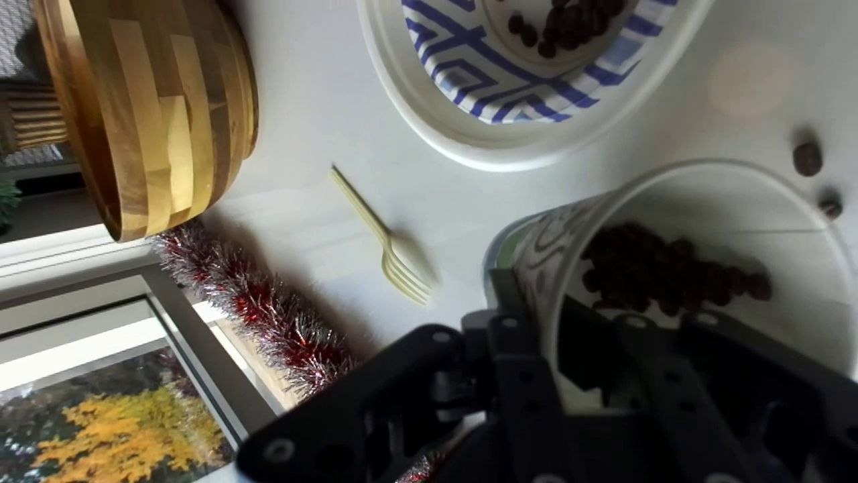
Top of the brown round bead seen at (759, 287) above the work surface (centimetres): 2.2
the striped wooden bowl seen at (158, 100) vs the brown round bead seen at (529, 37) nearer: brown round bead
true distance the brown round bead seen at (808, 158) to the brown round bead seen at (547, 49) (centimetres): 11.7
